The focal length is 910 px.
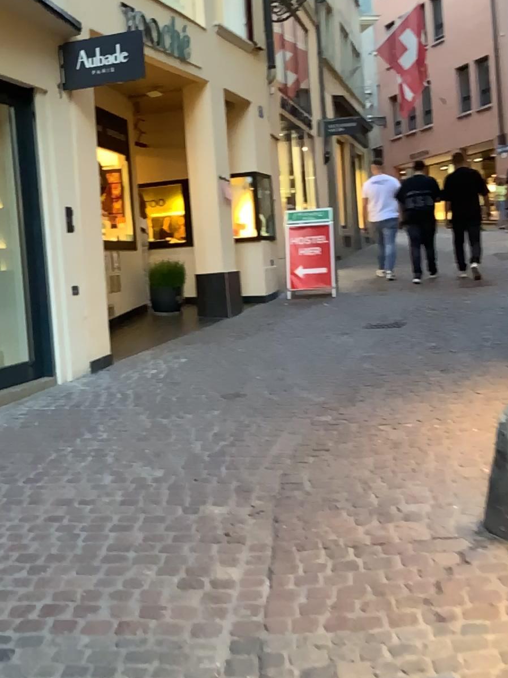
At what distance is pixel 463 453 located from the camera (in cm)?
428

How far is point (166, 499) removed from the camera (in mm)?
3976

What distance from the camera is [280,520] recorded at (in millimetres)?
3658

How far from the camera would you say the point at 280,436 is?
488 centimetres

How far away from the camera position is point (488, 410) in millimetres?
4949

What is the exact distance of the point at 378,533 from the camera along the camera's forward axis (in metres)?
3.44

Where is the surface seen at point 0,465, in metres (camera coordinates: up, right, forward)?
(-0.64, -1.27, 4.57)

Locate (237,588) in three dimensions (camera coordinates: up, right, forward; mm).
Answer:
(-824, -55, 3081)

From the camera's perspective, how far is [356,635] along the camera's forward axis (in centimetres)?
271

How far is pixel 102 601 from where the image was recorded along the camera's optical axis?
303cm

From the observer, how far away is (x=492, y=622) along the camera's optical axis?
8.88 feet
